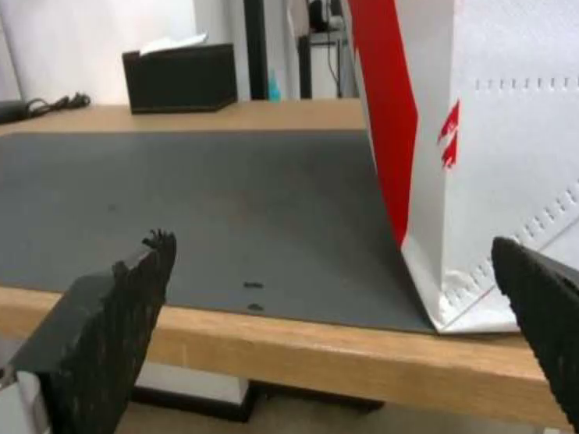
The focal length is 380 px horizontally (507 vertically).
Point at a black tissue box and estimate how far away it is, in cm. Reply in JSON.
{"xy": [186, 79], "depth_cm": 77.6}
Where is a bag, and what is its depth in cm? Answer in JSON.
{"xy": [517, 85], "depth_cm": 18.7}
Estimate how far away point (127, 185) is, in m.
0.467
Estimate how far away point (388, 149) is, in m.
0.240
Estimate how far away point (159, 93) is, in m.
0.798
